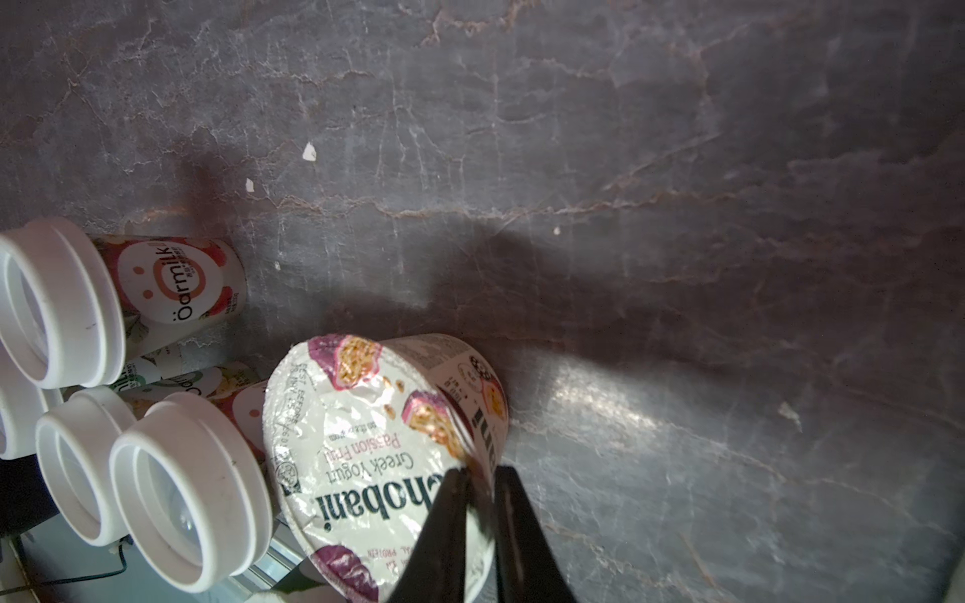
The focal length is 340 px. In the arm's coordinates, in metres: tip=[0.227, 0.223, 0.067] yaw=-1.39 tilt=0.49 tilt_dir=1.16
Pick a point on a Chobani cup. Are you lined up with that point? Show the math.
Chobani cup: pixel (383, 413)
Where the gripper would land: (478, 489)
Error right in the image: about -0.031 m
Error up in the image: about 0.015 m
Image right, in the arm's axes = (cos(yaw), sin(yaw)) = (cos(-1.39), sin(-1.39)) = (0.180, -0.984)
Image up, in the arm's axes = (-sin(yaw), cos(yaw)) = (0.984, 0.180)
Move = error right * image right + error up * image up = -0.031 * (0.180, -0.984) + 0.015 * (0.984, 0.180) = (0.009, 0.033) m
Goal = tip + move = (0.227, 0.223) + (0.009, 0.033) = (0.236, 0.256) m
Length of the move = sqrt(0.009^2 + 0.033^2) = 0.034 m
Lined up (within 0.02 m)? 0.034 >= 0.02, so no
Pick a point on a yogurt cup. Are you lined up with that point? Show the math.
Yogurt cup: pixel (78, 430)
Where the gripper would land: (478, 489)
Error right in the image: about -0.176 m
Error up in the image: about -0.014 m (as if seen from straight overhead; perspective puts the point's pixel above the landing spot)
Image right, in the arm's axes = (cos(yaw), sin(yaw)) = (cos(-1.39), sin(-1.39)) = (0.180, -0.984)
Image up, in the arm's axes = (-sin(yaw), cos(yaw)) = (0.984, 0.180)
Move = error right * image right + error up * image up = -0.176 * (0.180, -0.984) + (-0.014) * (0.984, 0.180) = (-0.045, 0.171) m
Goal = tip + move = (0.227, 0.223) + (-0.045, 0.171) = (0.182, 0.394) m
Length of the move = sqrt((-0.045)^2 + 0.171^2) = 0.177 m
Lined up (within 0.02 m)? 0.177 >= 0.02, so no
